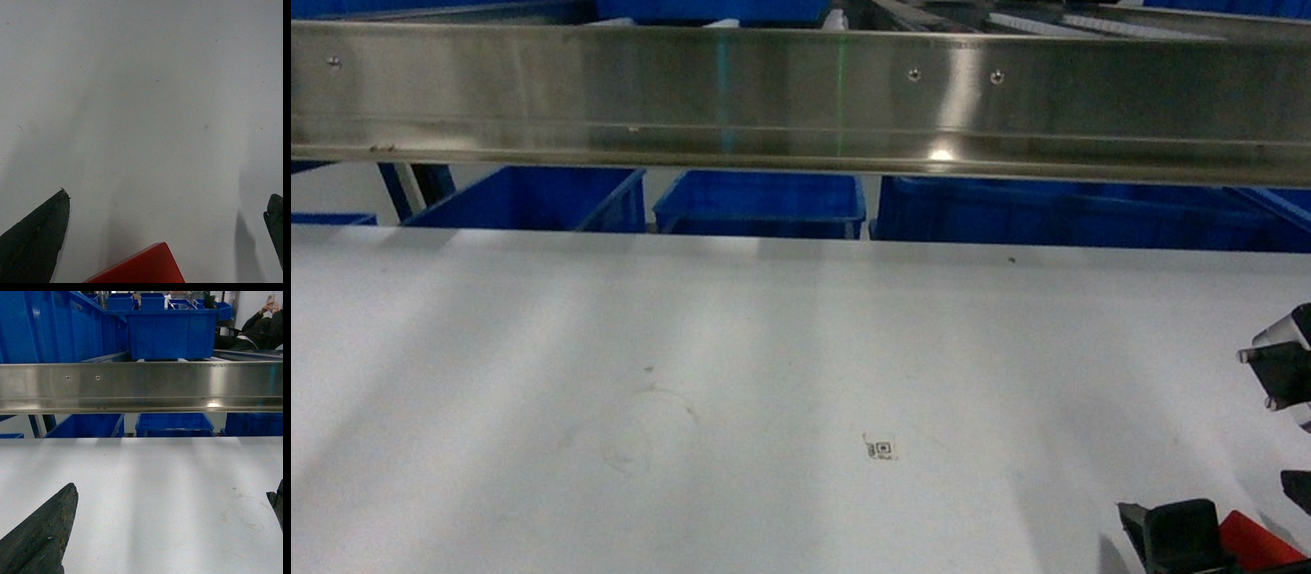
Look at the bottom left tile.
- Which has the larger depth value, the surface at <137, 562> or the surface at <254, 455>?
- the surface at <254, 455>
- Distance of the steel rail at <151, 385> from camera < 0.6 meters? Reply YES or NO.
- YES
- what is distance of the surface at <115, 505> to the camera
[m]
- 0.380 meters
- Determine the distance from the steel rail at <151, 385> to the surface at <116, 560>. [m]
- 0.303 meters
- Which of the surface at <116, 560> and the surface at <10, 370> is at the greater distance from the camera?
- the surface at <10, 370>
